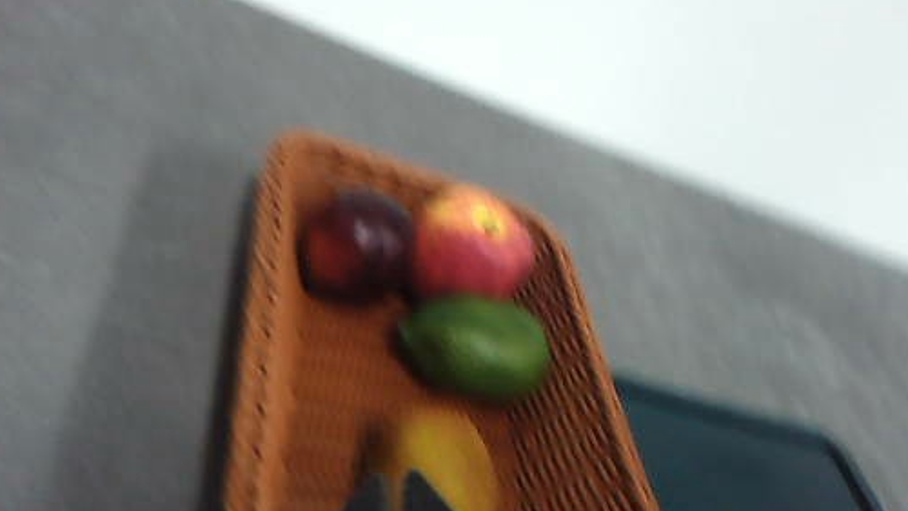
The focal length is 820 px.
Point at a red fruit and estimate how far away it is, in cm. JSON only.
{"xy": [356, 242], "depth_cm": 42.2}
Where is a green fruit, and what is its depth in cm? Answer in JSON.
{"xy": [474, 344], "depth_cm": 41.5}
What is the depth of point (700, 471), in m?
0.509
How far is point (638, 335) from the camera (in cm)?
59.8
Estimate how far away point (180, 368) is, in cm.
39.3
